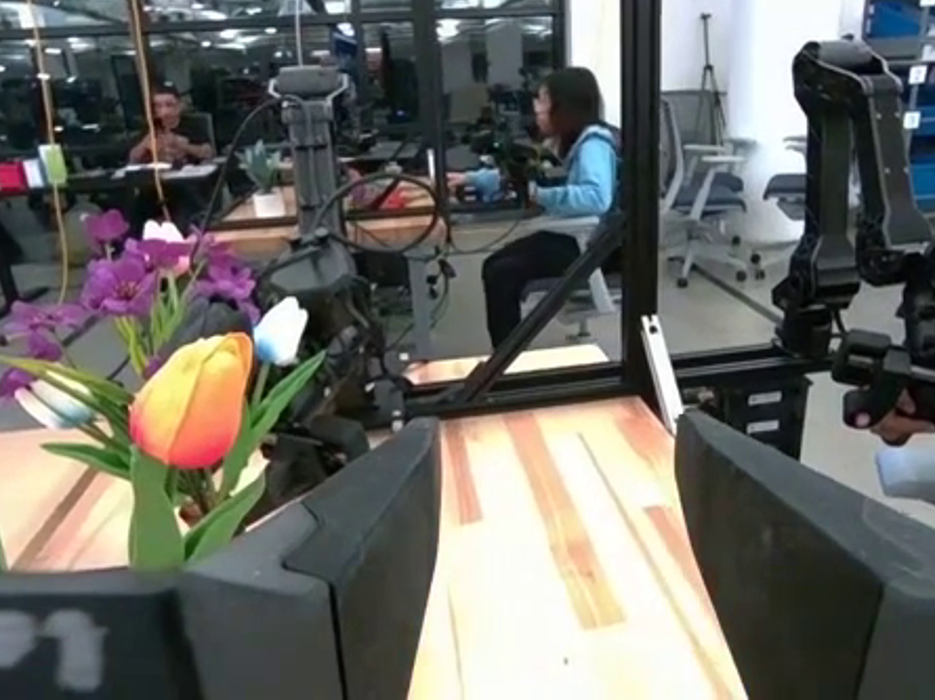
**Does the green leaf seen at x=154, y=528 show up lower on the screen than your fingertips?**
Yes.

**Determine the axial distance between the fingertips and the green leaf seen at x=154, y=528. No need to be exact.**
Only counting the approach direction, the green leaf seen at x=154, y=528 is forward of the fingertip plane by 4 in.

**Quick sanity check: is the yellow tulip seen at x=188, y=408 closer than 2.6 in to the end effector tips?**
No.

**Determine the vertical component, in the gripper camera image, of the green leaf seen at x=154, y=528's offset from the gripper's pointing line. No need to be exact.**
To bring the jaws onto the green leaf seen at x=154, y=528 vertically in the wrist view, the gripper should travel 4 in down.

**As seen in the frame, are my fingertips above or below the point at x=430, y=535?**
The fingertips appear above the point at x=430, y=535 in the frame.

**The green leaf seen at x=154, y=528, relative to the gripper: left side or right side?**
The green leaf seen at x=154, y=528 lies to the gripper's left.

